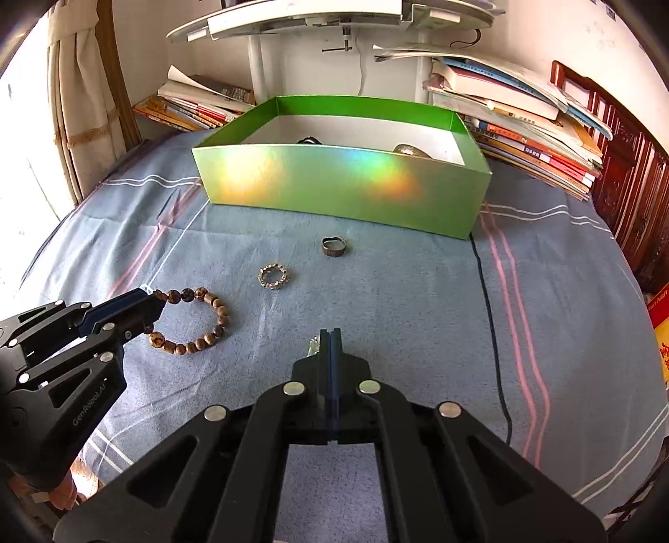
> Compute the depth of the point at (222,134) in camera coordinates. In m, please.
Roughly 0.246 m.
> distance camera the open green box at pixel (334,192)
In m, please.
Roughly 0.215 m.
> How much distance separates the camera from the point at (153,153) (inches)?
Roughly 16.6 in.
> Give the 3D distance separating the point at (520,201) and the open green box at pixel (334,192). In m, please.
Roughly 0.237 m.
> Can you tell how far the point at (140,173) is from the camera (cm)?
Roughly 36.1 cm.
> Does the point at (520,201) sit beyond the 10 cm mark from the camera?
Yep.
